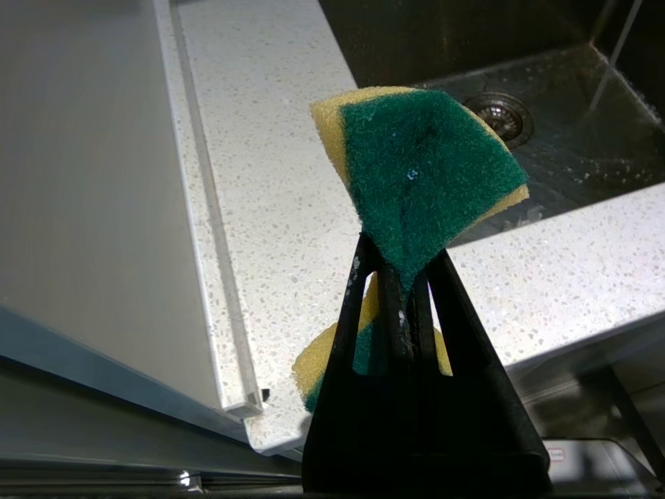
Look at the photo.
Estimate the camera's range to the surface at (307,296).

around 12.6 inches

Range to the surface at (588,294)?

around 12.7 inches

If you measured straight from the surface at (312,268) to the surface at (307,296) with a ruler, what would you get?

around 0.9 inches

Is the gap between the camera and the surface at (194,464) smaller than 8.2 inches?

no

how far is the surface at (282,137) from the surface at (331,213) in real life

around 3.4 inches

For the log: distance between the surface at (194,464) and the surface at (19,454)?

around 6.1 inches

Guess how far the surface at (331,213) is from the lens.

around 13.7 inches

If I'm looking through this camera, how far away is the surface at (282,137)?

around 15.1 inches

